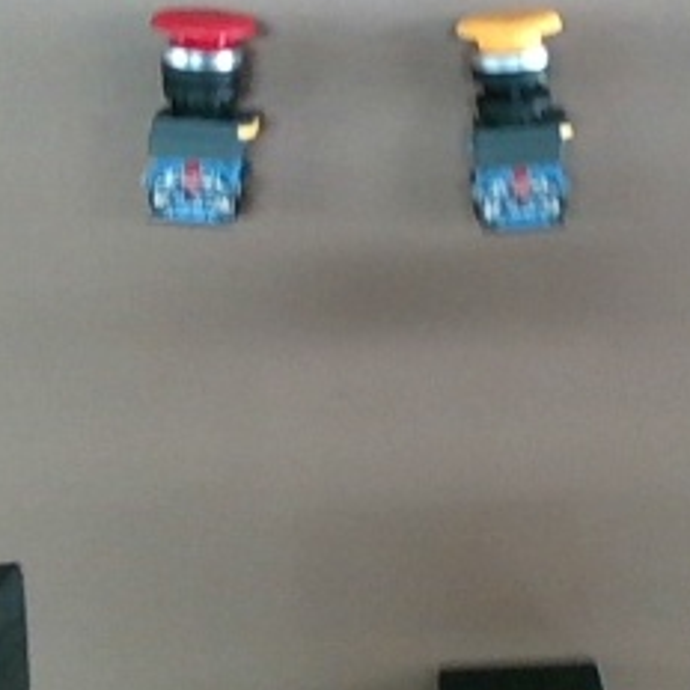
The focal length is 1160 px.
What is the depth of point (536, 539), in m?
0.49
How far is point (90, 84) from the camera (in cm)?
44.8
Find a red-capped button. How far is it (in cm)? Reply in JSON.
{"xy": [188, 28], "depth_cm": 41.3}
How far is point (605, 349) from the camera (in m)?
0.48
